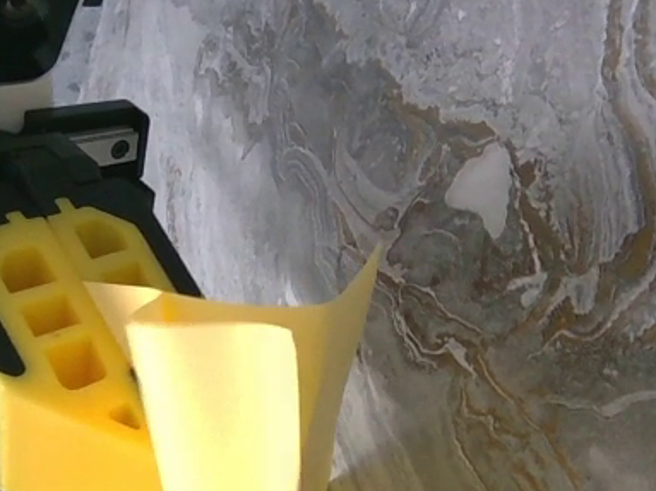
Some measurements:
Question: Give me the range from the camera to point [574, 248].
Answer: roughly 5.1 in

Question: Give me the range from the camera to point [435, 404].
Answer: roughly 6.0 in

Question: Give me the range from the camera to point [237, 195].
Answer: roughly 10.5 in

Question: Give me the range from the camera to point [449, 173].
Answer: roughly 6.4 in

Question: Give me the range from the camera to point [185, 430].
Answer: roughly 4.6 in

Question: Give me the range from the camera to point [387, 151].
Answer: roughly 7.3 in

